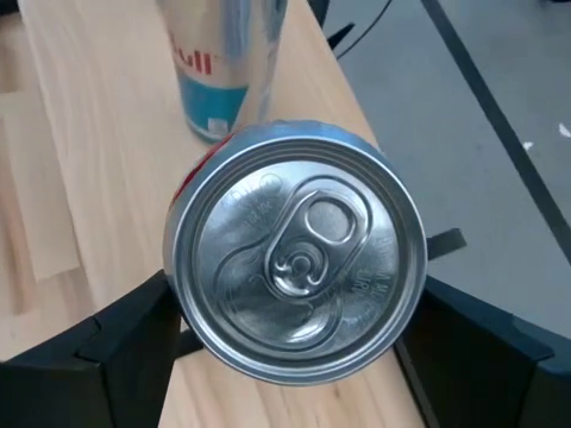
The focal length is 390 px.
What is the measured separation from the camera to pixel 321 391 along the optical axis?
351 millimetres

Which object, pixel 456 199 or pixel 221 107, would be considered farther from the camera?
pixel 456 199

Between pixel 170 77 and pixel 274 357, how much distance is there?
0.726 feet

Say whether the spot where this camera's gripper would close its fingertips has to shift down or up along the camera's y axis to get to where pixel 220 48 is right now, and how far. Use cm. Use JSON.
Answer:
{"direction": "up", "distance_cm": 8.8}

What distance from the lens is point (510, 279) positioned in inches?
51.80

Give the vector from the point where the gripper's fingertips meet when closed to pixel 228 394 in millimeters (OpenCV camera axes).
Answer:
(-52, 141, 228)

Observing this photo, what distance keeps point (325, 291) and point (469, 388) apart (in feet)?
0.108

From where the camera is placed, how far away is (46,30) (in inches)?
9.89

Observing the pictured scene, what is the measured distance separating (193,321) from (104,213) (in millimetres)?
164

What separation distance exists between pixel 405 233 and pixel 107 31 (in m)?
0.261

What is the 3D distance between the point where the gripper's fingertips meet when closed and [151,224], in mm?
141

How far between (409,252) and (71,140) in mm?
222

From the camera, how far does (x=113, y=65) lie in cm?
25.1

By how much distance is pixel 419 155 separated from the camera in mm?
1407

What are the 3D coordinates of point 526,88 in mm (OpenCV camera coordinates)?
(927, -485, 1562)

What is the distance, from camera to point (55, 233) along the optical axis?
1.159ft

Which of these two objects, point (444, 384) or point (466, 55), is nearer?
point (444, 384)

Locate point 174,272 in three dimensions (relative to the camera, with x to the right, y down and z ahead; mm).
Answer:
(-25, 13, 84)

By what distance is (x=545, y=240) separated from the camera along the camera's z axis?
1377 mm

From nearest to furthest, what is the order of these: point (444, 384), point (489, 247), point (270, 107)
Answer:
point (444, 384)
point (270, 107)
point (489, 247)

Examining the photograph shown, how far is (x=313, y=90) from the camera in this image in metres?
0.267

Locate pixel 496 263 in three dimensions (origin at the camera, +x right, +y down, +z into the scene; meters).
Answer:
(0.693, 0.163, 1.326)

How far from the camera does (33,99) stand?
38.9 cm

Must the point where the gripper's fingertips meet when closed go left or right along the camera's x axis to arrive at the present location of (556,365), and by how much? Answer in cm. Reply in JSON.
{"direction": "right", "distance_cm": 3.8}

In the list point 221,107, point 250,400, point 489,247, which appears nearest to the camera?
point 221,107

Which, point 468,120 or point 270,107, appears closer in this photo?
point 270,107
